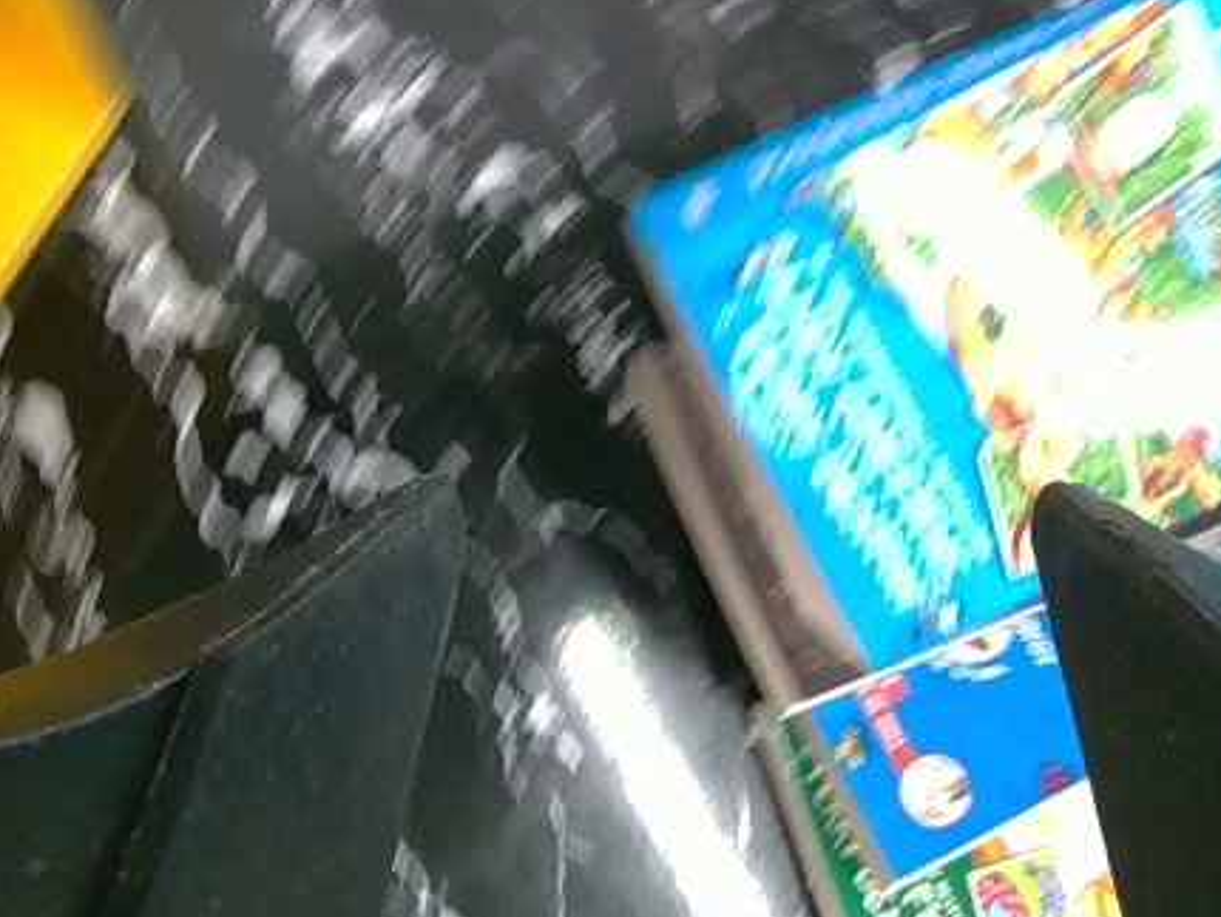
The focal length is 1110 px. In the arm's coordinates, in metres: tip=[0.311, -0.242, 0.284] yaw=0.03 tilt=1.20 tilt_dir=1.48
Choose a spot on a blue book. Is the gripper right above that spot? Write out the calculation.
Blue book: pixel (1117, 251)
Spot straight below the gripper: (532, 639)
Gap right in the image ≈ 0.105 m
Gap up in the image ≈ 0.077 m
Image right, in the arm's axes = (cos(yaw), sin(yaw)) = (cos(0.03), sin(0.03)) = (1.000, 0.030)
Image up, in the arm's axes = (-sin(yaw), cos(yaw)) = (-0.030, 1.000)
Move = gap right × image right + gap up × image up = 0.105 × (1.000, 0.030) + 0.077 × (-0.030, 1.000) = (0.103, 0.080) m
Target = tip + move = (0.311, -0.242) + (0.103, 0.080) = (0.414, -0.162) m
Distance to move = √(0.103² + 0.080²) = 0.130 m
Lined up (within 0.02 m)? 0.130 ≥ 0.02, so no
